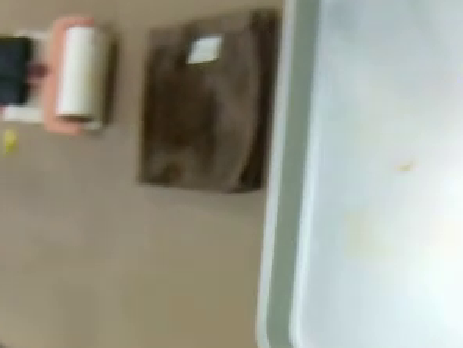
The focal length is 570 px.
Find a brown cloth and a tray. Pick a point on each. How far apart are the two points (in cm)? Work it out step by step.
Brown cloth: pixel (204, 107), depth ~ 52.1 cm
Tray: pixel (402, 276), depth ~ 39.5 cm
Gap in the image plane ~ 21.0 cm
Depth gap = 52.1 - 39.5 = 12.6 cm
Straight-line distance = sqrt(gap in the image plane**2 + depth gap**2) = sqrt(21.0**2 + 12.6**2) = 24.5 cm
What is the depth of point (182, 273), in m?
0.55
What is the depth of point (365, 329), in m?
0.41
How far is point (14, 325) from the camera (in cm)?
79.8
